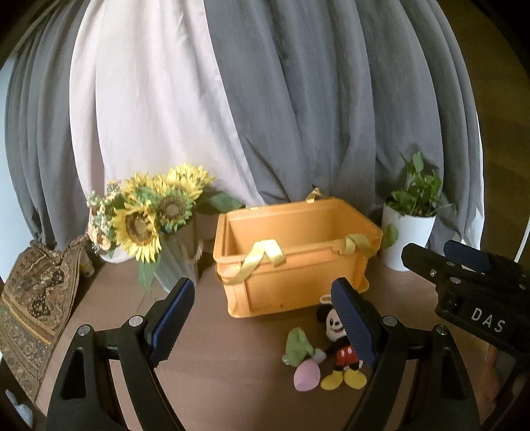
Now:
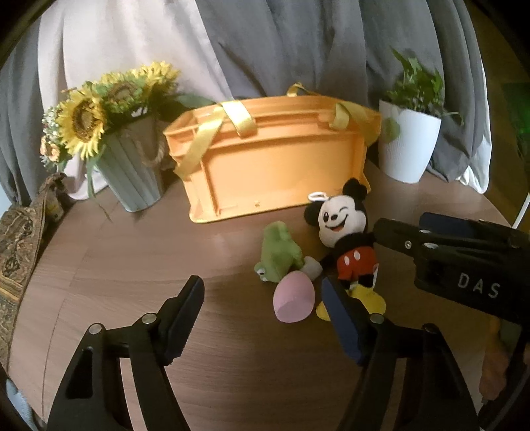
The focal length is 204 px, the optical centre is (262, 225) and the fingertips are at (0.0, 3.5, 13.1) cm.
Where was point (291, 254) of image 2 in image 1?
[306, 350]
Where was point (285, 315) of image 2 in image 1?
[301, 386]
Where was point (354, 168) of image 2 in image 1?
[356, 279]
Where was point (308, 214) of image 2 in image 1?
[319, 314]
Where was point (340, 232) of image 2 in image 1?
[340, 333]
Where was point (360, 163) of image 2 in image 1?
[361, 273]
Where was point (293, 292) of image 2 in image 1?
[306, 373]
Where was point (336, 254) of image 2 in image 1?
[336, 348]
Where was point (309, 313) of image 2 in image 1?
[316, 385]
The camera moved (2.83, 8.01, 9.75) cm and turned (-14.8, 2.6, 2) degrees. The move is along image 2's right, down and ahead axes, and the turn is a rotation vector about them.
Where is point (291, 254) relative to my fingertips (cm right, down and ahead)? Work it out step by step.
In image 1: (306, 350)
Lens distortion: too large to triangulate
Estimated depth ≈ 18.9 cm
Right of the camera = (x - centre x) × depth / focal length = (291 - 262) × 18.9 / 204 = 2.7 cm
Down from the camera = (y - centre y) × depth / focal length = (254 - 225) × 18.9 / 204 = 2.7 cm
From the fingertips = (right, down, depth) - fingertips = (2.7, 2.7, 18.9) - (0.0, 3.5, 13.1) = (2.7, -0.8, 5.8) cm
Is that point where the fingertips would close? no
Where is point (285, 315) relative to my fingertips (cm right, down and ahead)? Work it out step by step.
In image 1: (301, 386)
Lens distortion: too large to triangulate
Estimated depth ≈ 16.2 cm
Right of the camera ≈ 2.0 cm
Down from the camera ≈ 7.7 cm
From the fingertips = (right, down, depth) - fingertips = (2.0, 7.7, 16.2) - (0.0, 3.5, 13.1) = (2.0, 4.2, 3.1) cm
Is that point where the fingertips would close? no
